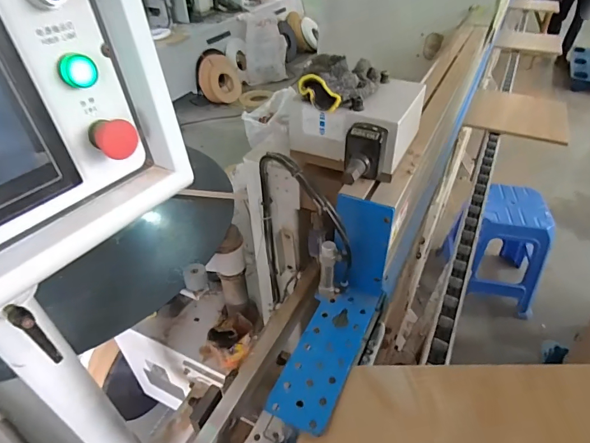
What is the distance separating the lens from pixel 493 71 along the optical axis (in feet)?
8.155

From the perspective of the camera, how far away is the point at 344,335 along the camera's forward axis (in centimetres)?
54.4

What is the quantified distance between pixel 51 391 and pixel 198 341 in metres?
0.444

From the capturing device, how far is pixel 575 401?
35.4cm

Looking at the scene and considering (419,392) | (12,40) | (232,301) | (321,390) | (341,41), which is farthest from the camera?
(341,41)

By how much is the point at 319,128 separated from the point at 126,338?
86.5cm

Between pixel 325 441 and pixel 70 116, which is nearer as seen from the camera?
pixel 70 116

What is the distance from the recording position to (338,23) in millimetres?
1355

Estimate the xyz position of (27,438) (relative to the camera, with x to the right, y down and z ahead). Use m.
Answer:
(-0.849, 0.693, 1.276)

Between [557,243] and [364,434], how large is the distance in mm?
2303

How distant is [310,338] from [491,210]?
3.839 feet

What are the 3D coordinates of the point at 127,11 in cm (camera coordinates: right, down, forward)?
(-15.4, -19.4, 36.4)

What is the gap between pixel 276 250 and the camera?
0.705 metres

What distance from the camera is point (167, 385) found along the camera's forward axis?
1.123 meters

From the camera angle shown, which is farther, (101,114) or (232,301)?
(232,301)

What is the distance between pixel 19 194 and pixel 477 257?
145.6 cm

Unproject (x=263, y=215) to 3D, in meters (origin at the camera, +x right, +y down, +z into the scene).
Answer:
(-0.054, -0.011, 0.675)

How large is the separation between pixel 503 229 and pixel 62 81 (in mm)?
1415

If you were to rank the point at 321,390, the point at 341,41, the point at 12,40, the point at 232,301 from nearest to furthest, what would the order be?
the point at 12,40 → the point at 321,390 → the point at 232,301 → the point at 341,41

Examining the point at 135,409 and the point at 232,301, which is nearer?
the point at 232,301

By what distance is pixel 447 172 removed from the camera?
136.6 cm

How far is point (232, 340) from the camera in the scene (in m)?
0.876

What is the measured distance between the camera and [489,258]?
1724 mm
